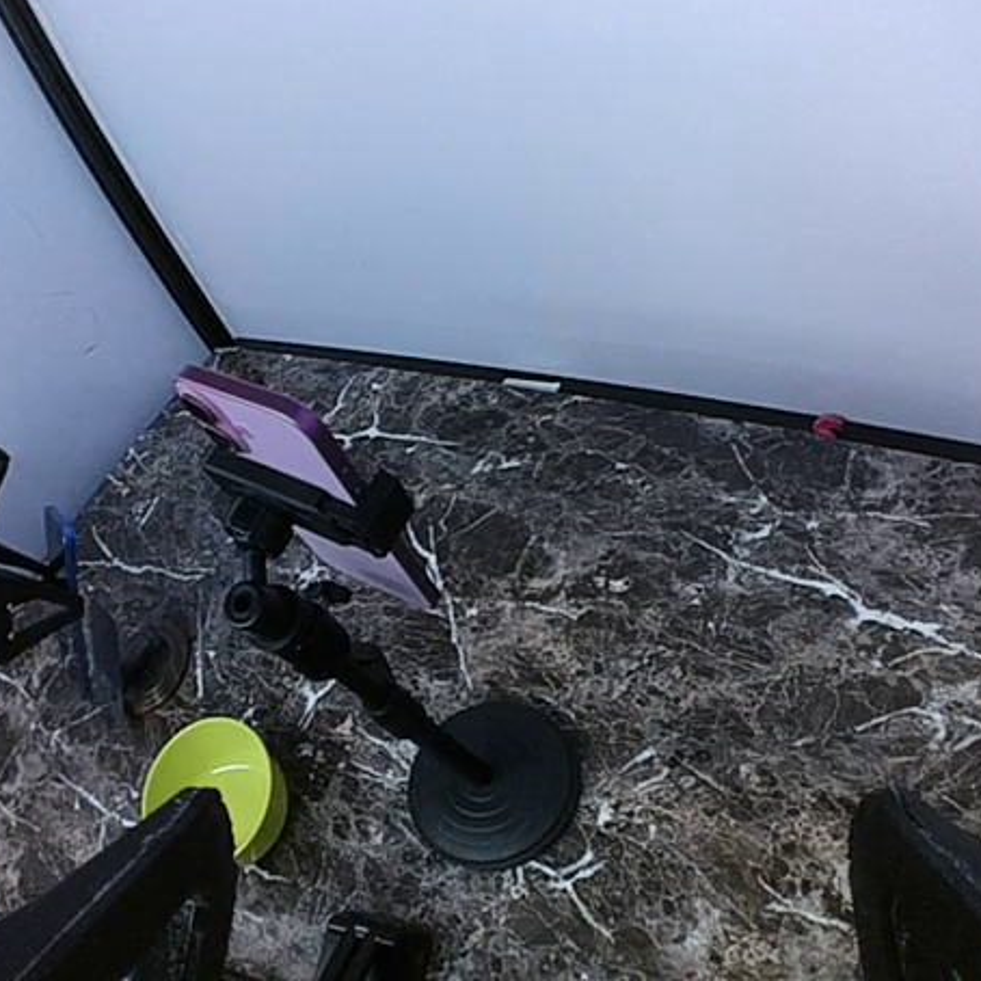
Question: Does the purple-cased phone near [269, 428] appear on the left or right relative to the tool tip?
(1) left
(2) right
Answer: (1)

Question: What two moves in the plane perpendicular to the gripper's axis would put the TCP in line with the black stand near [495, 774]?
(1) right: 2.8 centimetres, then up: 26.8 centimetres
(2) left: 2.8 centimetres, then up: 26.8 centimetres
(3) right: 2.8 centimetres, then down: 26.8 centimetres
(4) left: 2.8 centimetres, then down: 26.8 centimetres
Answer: (4)

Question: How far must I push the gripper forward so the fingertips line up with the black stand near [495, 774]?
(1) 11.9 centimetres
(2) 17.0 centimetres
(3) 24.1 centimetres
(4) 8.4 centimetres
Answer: (3)

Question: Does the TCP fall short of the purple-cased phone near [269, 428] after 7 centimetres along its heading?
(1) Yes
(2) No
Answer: (1)

